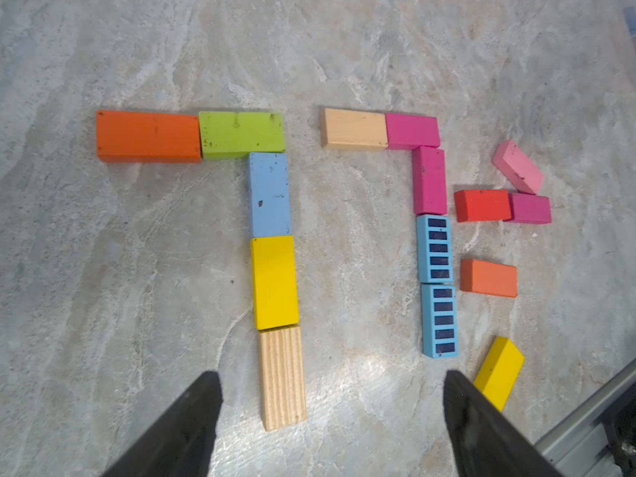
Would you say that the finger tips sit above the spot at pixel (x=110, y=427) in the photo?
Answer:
Yes.
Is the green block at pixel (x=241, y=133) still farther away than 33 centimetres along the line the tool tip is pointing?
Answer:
No.
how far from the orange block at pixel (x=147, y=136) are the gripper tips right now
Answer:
19.2 centimetres.
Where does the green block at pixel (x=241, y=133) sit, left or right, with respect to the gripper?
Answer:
Left.
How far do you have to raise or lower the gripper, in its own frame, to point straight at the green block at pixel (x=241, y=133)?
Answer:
Up: 3.2 centimetres.
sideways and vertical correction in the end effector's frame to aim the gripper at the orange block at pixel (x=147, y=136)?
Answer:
Left: 12.5 centimetres / up: 3.7 centimetres.
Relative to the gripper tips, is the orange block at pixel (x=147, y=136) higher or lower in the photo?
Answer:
Higher.
